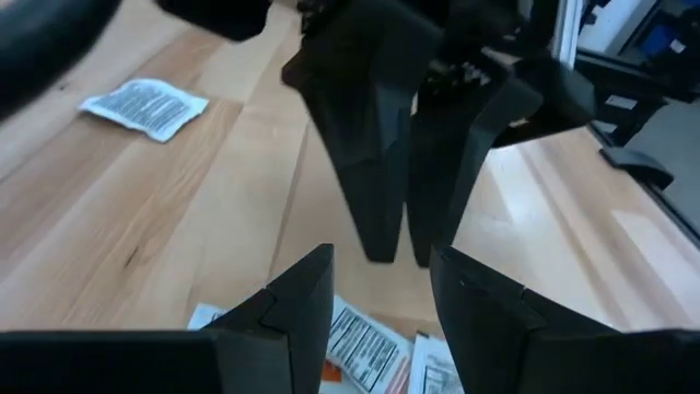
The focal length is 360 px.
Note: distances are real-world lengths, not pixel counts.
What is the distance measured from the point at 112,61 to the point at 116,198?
0.144 m

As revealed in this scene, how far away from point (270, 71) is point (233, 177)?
0.141 meters

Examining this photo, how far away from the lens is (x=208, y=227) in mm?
160

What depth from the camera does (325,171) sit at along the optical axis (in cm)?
20.9

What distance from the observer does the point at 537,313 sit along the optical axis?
0.064m

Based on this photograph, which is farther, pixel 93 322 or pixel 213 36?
pixel 213 36

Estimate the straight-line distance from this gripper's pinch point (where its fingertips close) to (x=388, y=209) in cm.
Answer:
1.7

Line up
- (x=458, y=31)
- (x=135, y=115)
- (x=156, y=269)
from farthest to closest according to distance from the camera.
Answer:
(x=135, y=115) → (x=156, y=269) → (x=458, y=31)

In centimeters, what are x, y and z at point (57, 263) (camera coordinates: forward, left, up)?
(13.2, 11.1, -2.4)

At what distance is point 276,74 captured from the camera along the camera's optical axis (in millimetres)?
289

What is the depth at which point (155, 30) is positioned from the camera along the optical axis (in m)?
0.301

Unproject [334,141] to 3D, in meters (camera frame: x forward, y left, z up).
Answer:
(0.123, 0.006, 0.020)

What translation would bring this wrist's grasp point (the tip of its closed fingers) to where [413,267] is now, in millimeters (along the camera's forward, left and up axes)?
(60, -19, -13)

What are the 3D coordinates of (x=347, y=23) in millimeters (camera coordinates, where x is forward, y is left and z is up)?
(104, 1, 52)

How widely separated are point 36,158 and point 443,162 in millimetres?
187

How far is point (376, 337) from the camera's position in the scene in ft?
0.443

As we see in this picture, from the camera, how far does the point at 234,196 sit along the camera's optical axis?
0.178 metres

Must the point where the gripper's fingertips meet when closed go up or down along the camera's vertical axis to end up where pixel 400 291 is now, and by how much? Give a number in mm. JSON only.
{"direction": "down", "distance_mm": 21}

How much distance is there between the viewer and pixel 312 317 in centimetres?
7.3

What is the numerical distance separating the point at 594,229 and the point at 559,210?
0.024 metres

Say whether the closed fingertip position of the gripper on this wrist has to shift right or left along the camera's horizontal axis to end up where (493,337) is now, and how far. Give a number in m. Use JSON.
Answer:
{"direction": "right", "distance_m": 0.018}

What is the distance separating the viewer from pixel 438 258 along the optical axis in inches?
3.89

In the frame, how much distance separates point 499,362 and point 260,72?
276mm

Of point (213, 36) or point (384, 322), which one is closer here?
point (384, 322)

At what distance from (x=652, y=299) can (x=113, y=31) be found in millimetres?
413

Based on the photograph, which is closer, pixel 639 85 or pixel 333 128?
pixel 333 128

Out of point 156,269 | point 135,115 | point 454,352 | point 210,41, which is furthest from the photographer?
point 210,41
